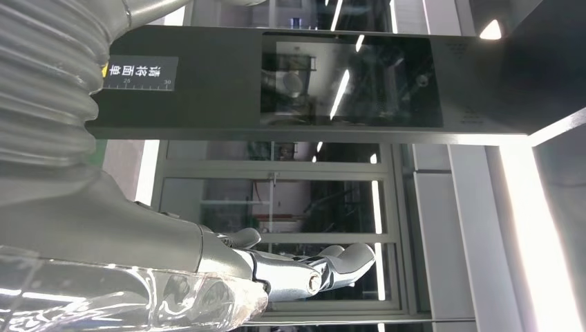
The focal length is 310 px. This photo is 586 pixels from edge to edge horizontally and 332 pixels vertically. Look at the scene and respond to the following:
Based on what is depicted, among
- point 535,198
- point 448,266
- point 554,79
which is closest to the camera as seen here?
point 554,79

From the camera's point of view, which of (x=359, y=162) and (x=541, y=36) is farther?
(x=359, y=162)

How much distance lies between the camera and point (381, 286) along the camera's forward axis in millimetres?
2811

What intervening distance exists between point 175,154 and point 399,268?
2.549 meters

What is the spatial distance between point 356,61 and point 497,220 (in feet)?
9.080

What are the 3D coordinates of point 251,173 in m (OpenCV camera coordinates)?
(-0.450, 0.083, 3.214)

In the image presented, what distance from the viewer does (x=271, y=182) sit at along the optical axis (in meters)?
3.287

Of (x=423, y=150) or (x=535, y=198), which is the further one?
(x=423, y=150)

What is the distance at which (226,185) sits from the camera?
10.777 feet

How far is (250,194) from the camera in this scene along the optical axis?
3250 mm

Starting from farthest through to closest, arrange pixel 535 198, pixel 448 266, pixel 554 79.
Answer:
pixel 448 266 → pixel 535 198 → pixel 554 79

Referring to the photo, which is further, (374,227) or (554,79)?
(374,227)

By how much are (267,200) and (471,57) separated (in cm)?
290.6

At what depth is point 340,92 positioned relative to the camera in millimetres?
402

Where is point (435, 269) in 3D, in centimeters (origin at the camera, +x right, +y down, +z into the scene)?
(120.7, 89.7, 262.7)

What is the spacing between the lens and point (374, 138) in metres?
0.405

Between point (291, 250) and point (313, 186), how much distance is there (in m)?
0.705

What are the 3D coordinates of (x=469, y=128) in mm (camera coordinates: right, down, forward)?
(225, -47, 392)

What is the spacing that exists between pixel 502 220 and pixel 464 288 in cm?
65.0

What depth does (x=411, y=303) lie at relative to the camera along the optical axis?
2.682 meters

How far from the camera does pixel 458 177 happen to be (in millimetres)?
2712

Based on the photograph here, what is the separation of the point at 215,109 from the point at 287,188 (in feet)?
9.519

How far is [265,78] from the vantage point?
0.402 metres
